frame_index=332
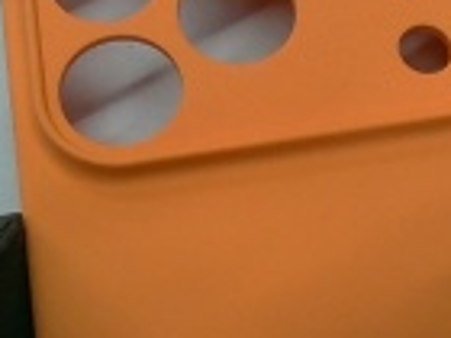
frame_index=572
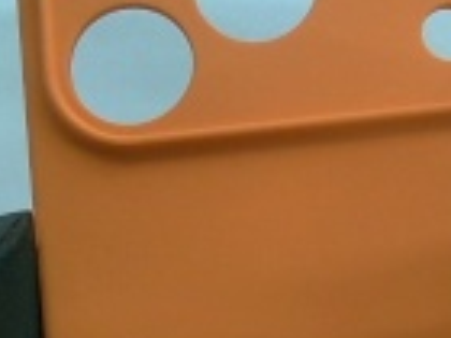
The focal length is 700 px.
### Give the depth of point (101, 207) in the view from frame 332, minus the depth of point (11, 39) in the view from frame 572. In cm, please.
-13.8

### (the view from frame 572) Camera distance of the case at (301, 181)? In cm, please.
8.7

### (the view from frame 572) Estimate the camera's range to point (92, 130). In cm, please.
8.8

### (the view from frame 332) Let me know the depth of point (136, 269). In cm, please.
8.6

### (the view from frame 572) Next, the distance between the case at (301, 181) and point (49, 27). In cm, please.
3.8

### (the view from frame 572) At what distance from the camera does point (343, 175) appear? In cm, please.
8.7

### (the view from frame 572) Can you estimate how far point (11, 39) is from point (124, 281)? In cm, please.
15.9

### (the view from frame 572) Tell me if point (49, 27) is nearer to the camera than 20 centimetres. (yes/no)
Yes.

